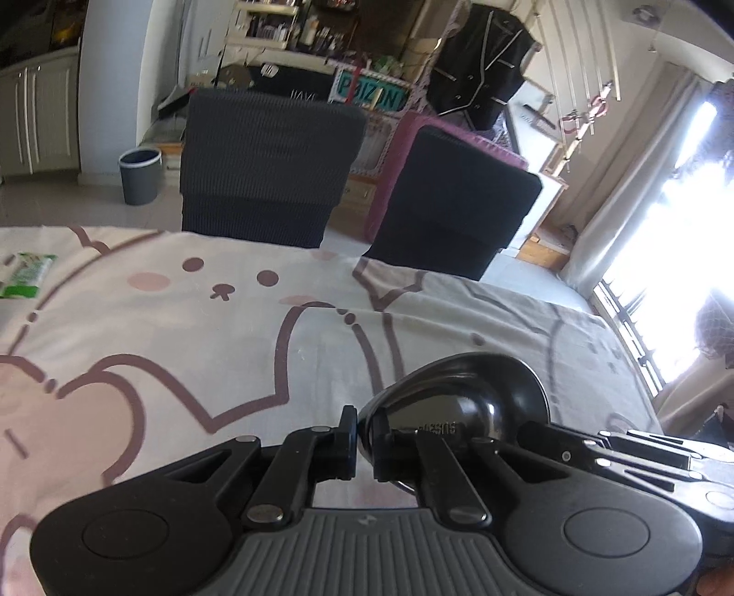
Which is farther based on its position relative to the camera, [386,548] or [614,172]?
[614,172]

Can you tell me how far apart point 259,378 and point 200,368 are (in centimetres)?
5.3

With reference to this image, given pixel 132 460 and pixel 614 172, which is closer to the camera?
pixel 132 460

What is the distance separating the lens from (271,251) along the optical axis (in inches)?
15.45

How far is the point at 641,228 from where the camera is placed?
6.620 feet

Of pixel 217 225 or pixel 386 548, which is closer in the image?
pixel 386 548

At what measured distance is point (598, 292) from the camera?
2.363m

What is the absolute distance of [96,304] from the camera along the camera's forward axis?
10.52 inches

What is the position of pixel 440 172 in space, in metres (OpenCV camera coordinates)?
(0.190, -0.413, 0.786)

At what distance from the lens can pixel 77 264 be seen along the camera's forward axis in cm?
28.3

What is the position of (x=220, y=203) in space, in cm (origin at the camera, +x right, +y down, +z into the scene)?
(-33.6, -30.5, 70.1)

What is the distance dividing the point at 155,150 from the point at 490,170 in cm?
166.7

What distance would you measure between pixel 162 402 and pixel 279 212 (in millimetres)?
631

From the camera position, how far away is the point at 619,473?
0.330ft

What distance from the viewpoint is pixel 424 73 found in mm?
1326

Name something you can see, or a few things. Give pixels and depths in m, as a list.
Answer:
- bin (140, 177): 1.326 m
- shiny steel bowl (464, 399): 0.198 m
- cartoon-print tablecloth (184, 349): 0.279 m

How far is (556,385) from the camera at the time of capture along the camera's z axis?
16.25 inches

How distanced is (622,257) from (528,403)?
3.008 m
